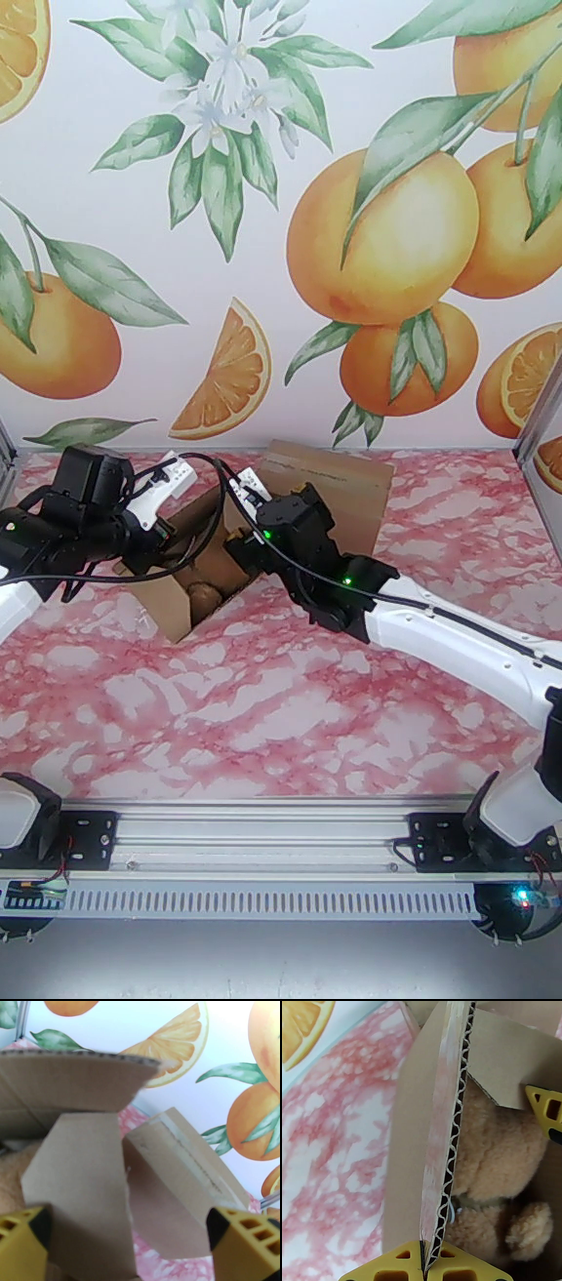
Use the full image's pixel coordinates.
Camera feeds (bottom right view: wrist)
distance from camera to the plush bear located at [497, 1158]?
Around 17.6 cm
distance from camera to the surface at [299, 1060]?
Around 47.6 cm
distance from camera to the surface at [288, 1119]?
Around 45.5 cm
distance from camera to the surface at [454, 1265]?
Around 7.2 cm
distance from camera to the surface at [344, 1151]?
Around 40.9 cm
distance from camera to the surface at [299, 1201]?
Around 40.4 cm
